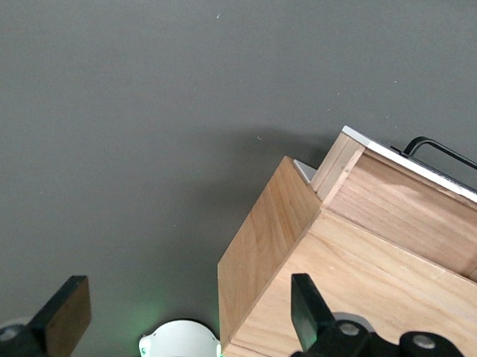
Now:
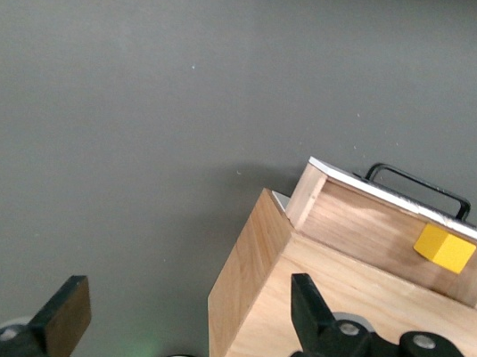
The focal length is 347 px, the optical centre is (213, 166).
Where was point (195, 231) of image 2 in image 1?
[208, 196]
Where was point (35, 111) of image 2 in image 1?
[39, 58]
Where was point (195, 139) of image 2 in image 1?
[215, 98]
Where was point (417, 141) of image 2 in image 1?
[456, 113]
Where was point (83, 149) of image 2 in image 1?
[91, 103]
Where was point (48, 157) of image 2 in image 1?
[53, 110]
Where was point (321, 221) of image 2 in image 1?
[348, 195]
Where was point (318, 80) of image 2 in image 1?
[356, 39]
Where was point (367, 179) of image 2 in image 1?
[407, 154]
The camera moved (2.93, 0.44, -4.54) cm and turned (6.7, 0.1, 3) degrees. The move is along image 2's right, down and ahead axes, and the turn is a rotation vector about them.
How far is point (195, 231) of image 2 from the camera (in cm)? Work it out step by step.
Same point in image 1: (208, 196)
Lens distortion: small
Corrected for the turn = (208, 196) rotated by (-6.7, -0.1, -3) degrees = (210, 238)
Shift in x = 210 − 195 = 15 px
Pixels from centre = 210 − 213 = -3 px
Depth = (focal length × move right − pixels from centre × move ahead) / shift = (347 × 2.93 − (-3) × (-4.54)) / 15 = (1016.71 − 13.62) / 15 = 1003.09 / 15 = 66.9 cm
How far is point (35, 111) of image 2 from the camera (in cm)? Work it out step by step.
Same point in image 1: (39, 58)
Lens distortion: small
Corrected for the turn = (39, 58) rotated by (-6.7, -0.1, -3) degrees = (39, 110)
Shift in x = 39 − 35 = 4 px, too small to triangulate
Depth ≈ 59.8 cm
